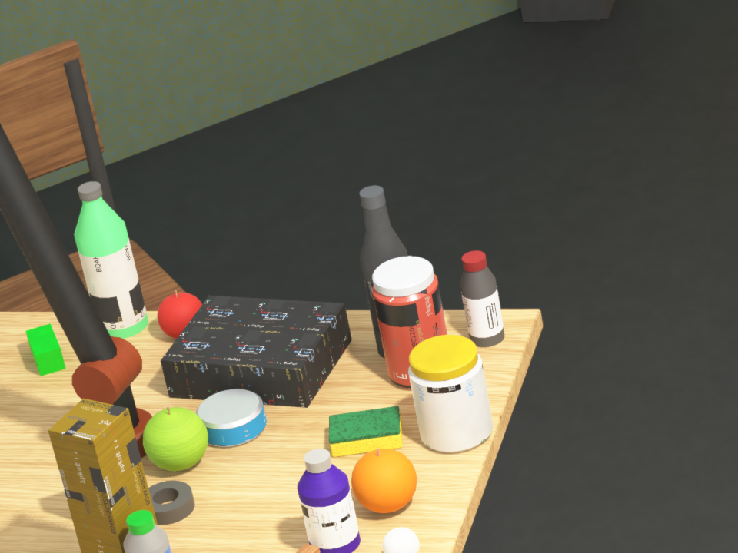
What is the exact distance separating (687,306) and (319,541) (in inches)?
86.23

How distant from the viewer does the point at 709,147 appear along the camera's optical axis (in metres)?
5.693

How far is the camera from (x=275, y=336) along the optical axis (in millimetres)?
3440

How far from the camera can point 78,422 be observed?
3055 mm

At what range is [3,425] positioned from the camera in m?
3.473

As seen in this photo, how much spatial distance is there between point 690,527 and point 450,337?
1.441 meters

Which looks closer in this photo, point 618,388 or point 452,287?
point 618,388

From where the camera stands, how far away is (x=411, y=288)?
3309mm

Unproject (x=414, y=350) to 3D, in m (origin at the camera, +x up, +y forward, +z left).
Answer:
(-0.089, 3.240, -0.055)

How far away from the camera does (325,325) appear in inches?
135.52

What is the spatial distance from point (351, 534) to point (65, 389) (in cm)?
58.0

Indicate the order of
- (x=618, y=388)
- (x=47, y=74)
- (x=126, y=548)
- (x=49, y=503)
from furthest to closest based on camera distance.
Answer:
1. (x=618, y=388)
2. (x=47, y=74)
3. (x=49, y=503)
4. (x=126, y=548)

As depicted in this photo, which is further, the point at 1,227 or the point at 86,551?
the point at 1,227

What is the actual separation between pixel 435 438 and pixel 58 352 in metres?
0.585

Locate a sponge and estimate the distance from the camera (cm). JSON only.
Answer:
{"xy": [365, 431], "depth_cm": 327.7}

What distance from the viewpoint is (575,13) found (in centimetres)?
630.3

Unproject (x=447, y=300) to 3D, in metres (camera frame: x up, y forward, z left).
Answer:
(-0.048, 5.339, -0.154)

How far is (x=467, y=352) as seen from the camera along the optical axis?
3218mm
